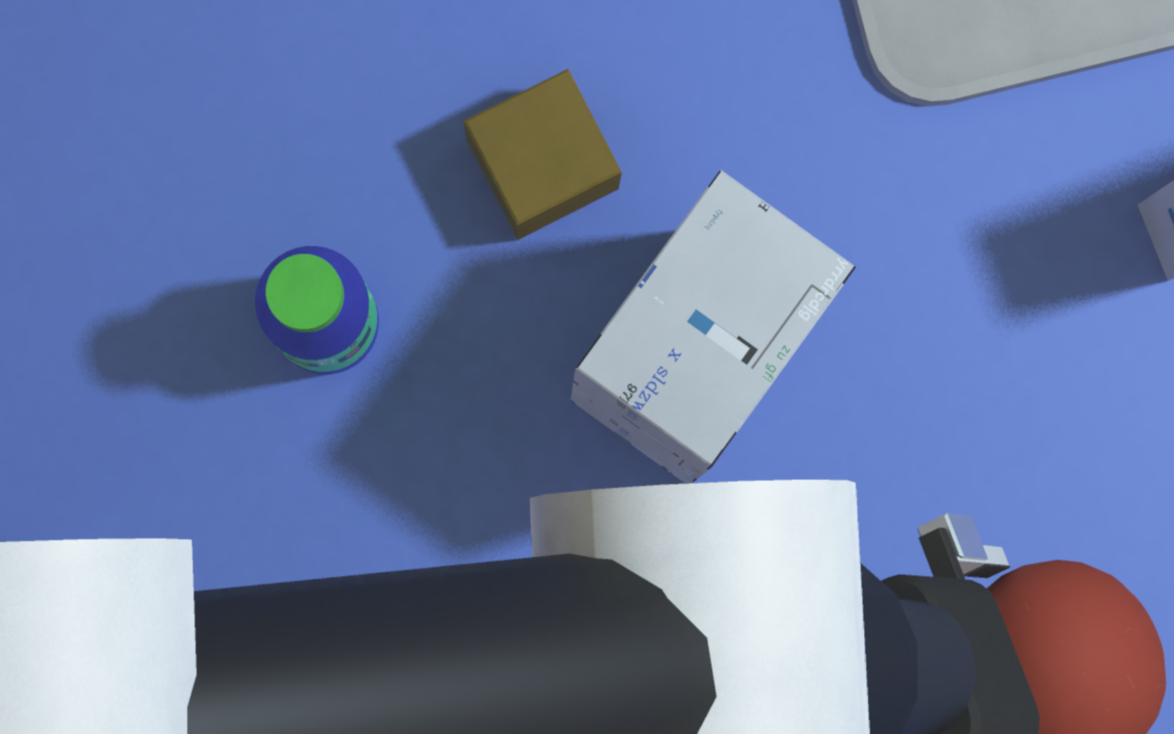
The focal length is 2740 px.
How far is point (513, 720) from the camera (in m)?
0.71
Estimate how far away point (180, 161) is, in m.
1.21
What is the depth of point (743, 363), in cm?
103.9
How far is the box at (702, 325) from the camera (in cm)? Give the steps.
Physical span ≈ 6.3 cm
Edges: (639, 280), (775, 378)
Span in pixels = √((775 − 639)² + (378 − 280)²) = 168 px
Distance = focal length × physical span ÷ span in pixels = 2740 × 6.3 ÷ 168 = 102.8 cm
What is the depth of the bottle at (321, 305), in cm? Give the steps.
Physical span ≈ 4.5 cm
Edges: (279, 348), (357, 270)
Span in pixels = √((357 − 279)² + (348 − 270)²) = 110 px
Distance = focal length × physical span ÷ span in pixels = 2740 × 4.5 ÷ 110 = 112.1 cm
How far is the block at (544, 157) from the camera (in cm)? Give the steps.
Physical span ≈ 5.8 cm
Edges: (514, 96), (572, 212)
Span in pixels = √((572 − 514)² + (212 − 96)²) = 130 px
Distance = focal length × physical span ÷ span in pixels = 2740 × 5.8 ÷ 130 = 122.2 cm
